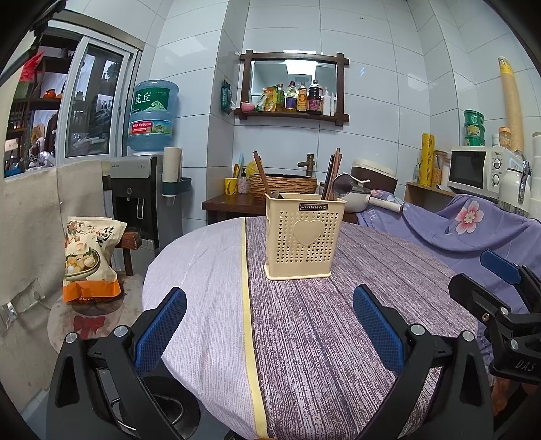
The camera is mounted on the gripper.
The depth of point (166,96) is 79.6 cm.
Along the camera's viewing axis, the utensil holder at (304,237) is 36.6 cm out.
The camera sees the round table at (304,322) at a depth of 27.5 cm.
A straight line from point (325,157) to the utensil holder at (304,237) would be 111.4 cm long.
